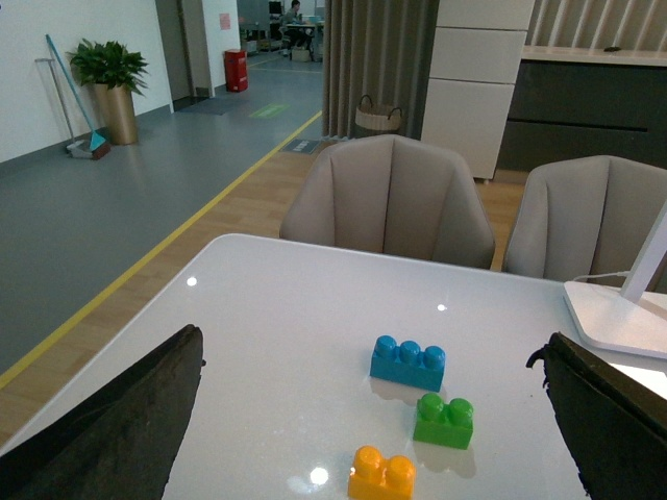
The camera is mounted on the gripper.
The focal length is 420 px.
Input: For the spot at pixel 476,260 and the spot at pixel 63,334, whose distance to the camera is larger?
Output: Between the spot at pixel 476,260 and the spot at pixel 63,334, the more distant from the lens is the spot at pixel 63,334.
Input: So how far away from us is the spot at pixel 542,293 in this picture?
Output: The spot at pixel 542,293 sits 76 cm from the camera.
Input: What depth would a depth sensor at the camera report for the spot at pixel 128,380?
Output: The spot at pixel 128,380 lies at roughly 8 cm from the camera.
Input: depth from camera for the spot at pixel 255,318
Output: The photo places the spot at pixel 255,318 at a depth of 69 cm.
Input: I want to know how far the spot at pixel 113,409 is from the camera.
Output: The distance from the camera to the spot at pixel 113,409 is 7 cm.
Input: distance from camera to the spot at pixel 319,244?
Output: The spot at pixel 319,244 lies at roughly 97 cm from the camera.
Input: The spot at pixel 113,409 from the spot at pixel 63,334, distance?
Output: The spot at pixel 113,409 and the spot at pixel 63,334 sit about 198 cm from each other.
Input: Could you tell me how far apart the spot at pixel 319,244 and the spot at pixel 542,293 really are?
Output: The vector from the spot at pixel 319,244 to the spot at pixel 542,293 has a length of 47 cm.
